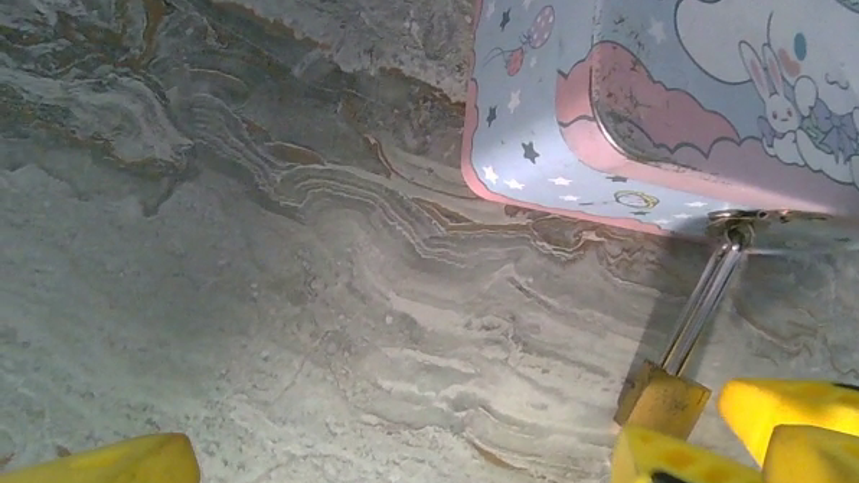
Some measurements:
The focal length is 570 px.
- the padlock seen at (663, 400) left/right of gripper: right
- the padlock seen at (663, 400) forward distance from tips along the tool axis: 0.09 m
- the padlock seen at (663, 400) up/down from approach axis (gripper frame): down 0.07 m
